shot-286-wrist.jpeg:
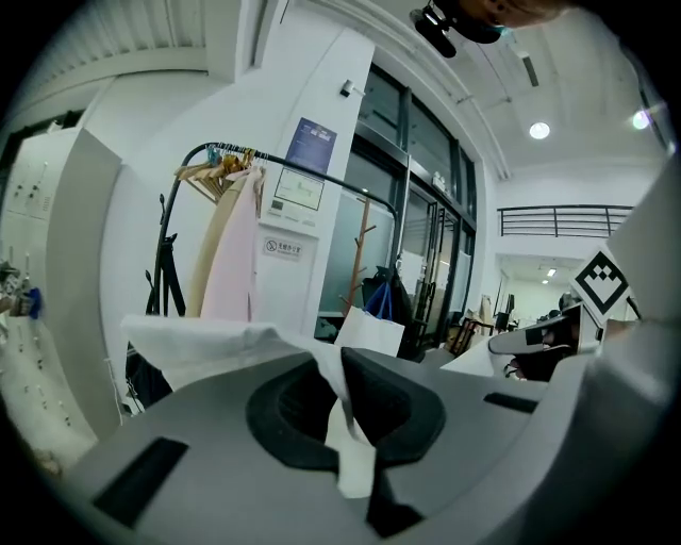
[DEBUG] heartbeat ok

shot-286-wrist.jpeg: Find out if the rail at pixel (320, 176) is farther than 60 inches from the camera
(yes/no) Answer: No.
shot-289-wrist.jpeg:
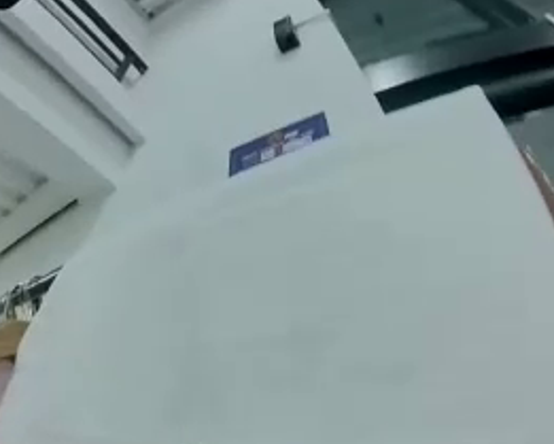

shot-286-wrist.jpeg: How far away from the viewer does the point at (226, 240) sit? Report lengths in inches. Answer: ~12.6 inches.
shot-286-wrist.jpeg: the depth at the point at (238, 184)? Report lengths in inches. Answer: ~13.4 inches.
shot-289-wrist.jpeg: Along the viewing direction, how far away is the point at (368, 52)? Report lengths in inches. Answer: ~77.4 inches.
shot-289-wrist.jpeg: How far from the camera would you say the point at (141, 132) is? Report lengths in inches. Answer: ~56.9 inches.
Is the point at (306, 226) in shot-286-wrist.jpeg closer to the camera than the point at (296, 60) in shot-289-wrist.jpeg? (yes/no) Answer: Yes.
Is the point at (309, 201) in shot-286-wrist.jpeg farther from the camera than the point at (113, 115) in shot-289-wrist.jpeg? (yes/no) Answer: No.
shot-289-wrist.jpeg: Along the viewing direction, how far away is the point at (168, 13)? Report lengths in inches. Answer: ~110.6 inches.
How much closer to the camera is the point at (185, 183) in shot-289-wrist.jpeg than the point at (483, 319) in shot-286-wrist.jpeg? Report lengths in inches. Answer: 69.7 inches.
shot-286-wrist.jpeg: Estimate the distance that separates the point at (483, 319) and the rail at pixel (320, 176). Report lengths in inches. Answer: ~166.7 inches.
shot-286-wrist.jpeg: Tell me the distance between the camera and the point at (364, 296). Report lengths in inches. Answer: ~54.0 inches.
